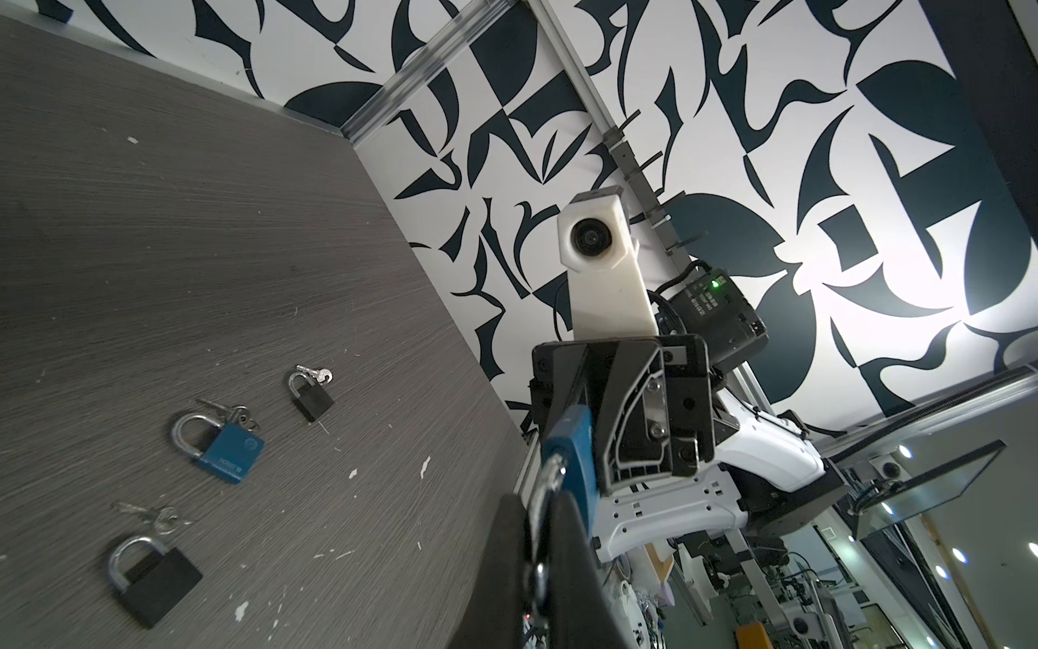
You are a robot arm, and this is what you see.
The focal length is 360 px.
- true length of the dark padlock at (149,598): 5.1 centimetres
- the blue padlock at (228,458) depth value: 29.6 centimetres
- camera depth of the dark padlock at (149,598): 22.9 centimetres
- the silver key at (322,375) camera range: 41.9 centimetres
